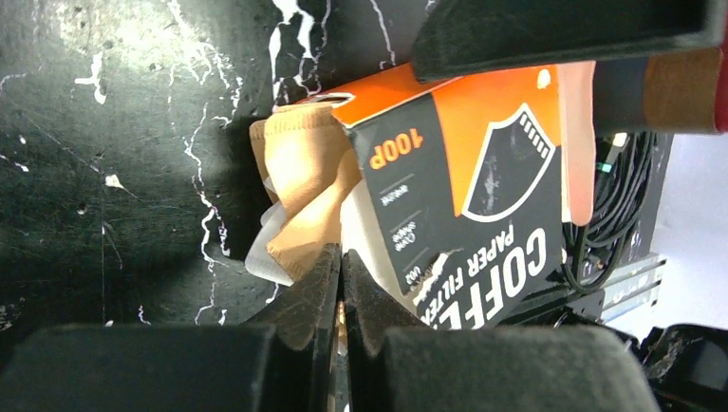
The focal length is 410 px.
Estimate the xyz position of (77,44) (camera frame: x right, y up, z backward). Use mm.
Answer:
(-92, 52, -127)

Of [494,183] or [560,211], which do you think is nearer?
[494,183]

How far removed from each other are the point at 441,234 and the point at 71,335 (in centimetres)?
15.2

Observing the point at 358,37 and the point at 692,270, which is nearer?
the point at 358,37

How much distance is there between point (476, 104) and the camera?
172 millimetres

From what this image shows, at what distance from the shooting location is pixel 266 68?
168 mm

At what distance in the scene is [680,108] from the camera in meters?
0.220

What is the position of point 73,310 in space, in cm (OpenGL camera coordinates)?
(-10.3, -3.7, -13.9)

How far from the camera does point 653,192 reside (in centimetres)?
50.0

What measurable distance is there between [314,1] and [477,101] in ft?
0.270

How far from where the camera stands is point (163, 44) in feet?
0.468

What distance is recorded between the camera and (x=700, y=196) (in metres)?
0.524

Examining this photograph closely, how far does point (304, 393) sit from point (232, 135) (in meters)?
0.134

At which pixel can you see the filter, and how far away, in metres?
(305, 177), 0.148 metres

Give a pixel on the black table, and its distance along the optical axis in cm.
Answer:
(94, 119), 13.4 cm

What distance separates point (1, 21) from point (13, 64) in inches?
0.47

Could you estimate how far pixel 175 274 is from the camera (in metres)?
0.160

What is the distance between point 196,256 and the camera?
16.4 centimetres

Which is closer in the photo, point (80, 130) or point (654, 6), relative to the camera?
point (654, 6)
